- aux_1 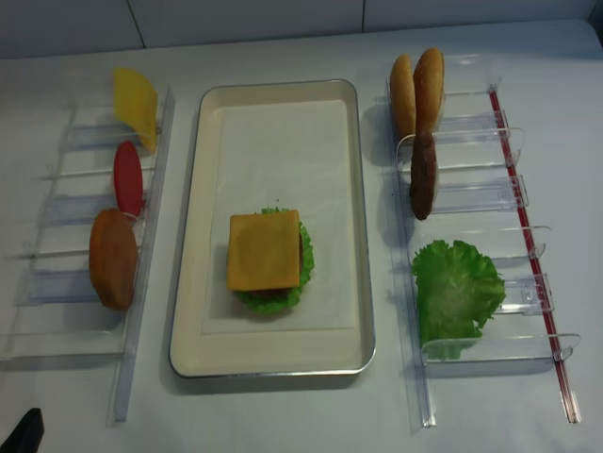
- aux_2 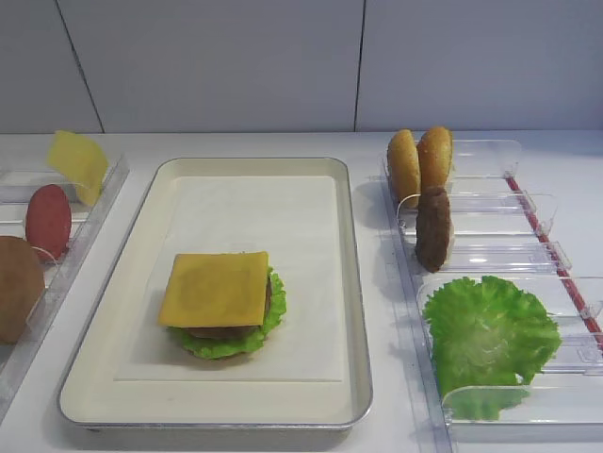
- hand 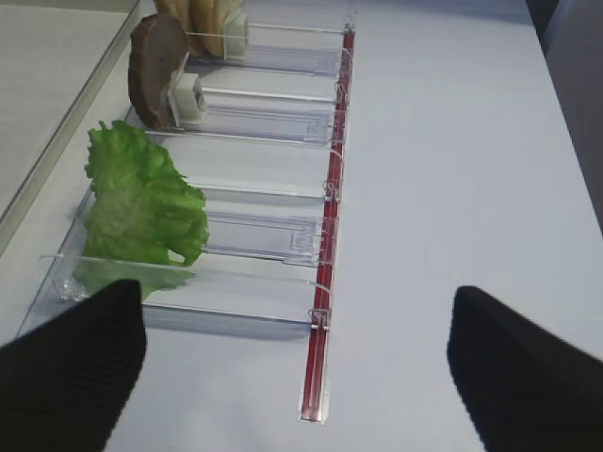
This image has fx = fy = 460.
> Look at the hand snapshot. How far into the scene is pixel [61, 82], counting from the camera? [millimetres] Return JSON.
{"result_mm": 467}
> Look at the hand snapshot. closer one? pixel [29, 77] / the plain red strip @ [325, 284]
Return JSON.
{"result": "plain red strip @ [325, 284]"}
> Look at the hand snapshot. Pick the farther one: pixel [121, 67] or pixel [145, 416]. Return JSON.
{"result": "pixel [121, 67]"}
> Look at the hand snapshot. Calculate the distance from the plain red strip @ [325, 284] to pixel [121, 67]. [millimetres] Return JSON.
{"result_mm": 335}
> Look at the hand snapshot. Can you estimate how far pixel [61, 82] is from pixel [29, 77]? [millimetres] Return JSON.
{"result_mm": 34}
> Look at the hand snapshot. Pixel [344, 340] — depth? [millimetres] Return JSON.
{"result_mm": 314}
